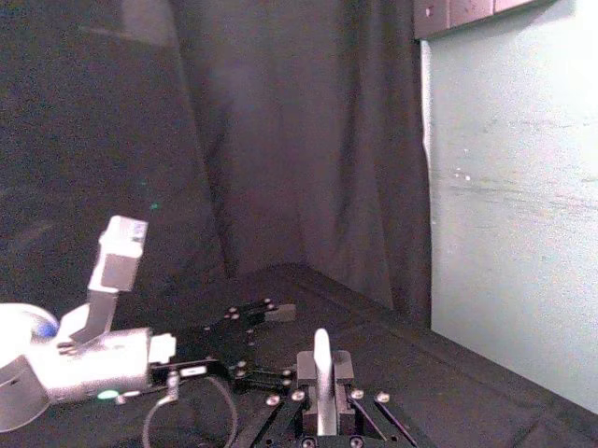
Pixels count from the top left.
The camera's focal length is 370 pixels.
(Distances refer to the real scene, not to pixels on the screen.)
Going straight from pixel column 117, row 340 to pixel column 103, row 296 covers 8.1 centimetres.
Going straight from pixel column 412, row 132 to pixel column 232, row 68 covers 41.3 centimetres.
Going straight from pixel column 401, row 110 to pixel column 519, row 177 covers 28.1 centimetres.
Of the two, pixel column 117, row 340 and pixel column 256, row 55, the farther is pixel column 256, row 55.
Of pixel column 103, row 296 and pixel column 232, row 68, the more remote from the camera is pixel column 232, row 68.
The distance between the lens and pixel column 412, row 132 is 82.5 centimetres.
From the viewpoint of this photo, pixel column 519, row 177 is 69.3 centimetres away.
From the look of it, pixel column 401, row 110 is 81.8 centimetres from the camera.
